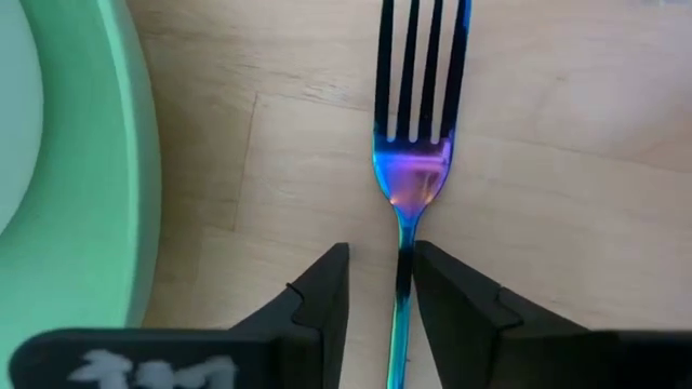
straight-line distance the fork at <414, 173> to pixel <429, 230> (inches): 0.8
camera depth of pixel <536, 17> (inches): 3.9
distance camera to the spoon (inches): not in this picture
